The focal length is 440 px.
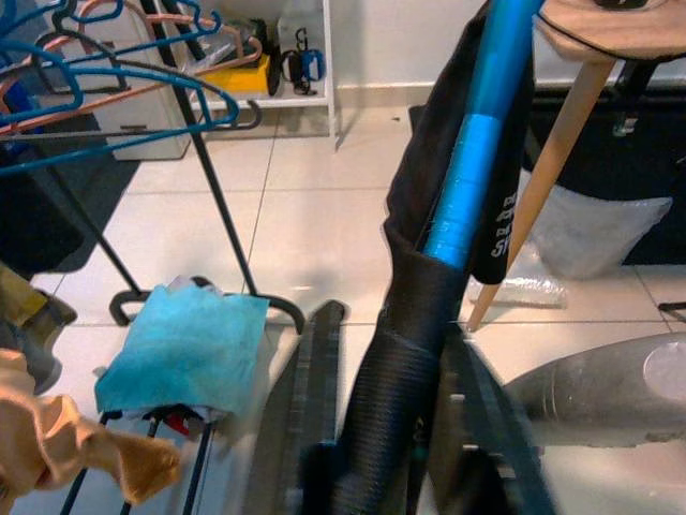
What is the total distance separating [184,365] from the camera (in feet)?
2.617

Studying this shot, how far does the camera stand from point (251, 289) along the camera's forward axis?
95.0 centimetres

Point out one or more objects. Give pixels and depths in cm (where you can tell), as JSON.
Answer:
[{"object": "low rack", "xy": [199, 472]}, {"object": "cloth", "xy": [182, 349], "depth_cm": 81.4}]

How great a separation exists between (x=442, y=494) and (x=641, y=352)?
40.7 centimetres

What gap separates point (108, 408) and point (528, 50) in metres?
0.856

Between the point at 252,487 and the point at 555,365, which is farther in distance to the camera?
the point at 555,365

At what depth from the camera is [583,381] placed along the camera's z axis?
431mm

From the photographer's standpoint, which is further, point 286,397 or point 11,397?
point 11,397

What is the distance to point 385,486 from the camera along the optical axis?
0.253 ft

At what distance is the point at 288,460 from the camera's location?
0.063m

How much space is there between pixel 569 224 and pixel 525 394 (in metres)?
0.684

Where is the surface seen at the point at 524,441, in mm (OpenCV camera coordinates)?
(29, 30, 69)

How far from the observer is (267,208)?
4.382ft

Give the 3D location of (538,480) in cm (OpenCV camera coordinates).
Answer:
(2.9, 3.3, 6.3)

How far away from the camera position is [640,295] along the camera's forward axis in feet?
3.703

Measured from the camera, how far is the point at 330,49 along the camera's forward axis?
1354 millimetres

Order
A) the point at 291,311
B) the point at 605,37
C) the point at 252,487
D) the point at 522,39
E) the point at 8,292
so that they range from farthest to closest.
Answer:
1. the point at 291,311
2. the point at 605,37
3. the point at 8,292
4. the point at 522,39
5. the point at 252,487

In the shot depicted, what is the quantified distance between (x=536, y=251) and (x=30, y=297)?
1.126 meters
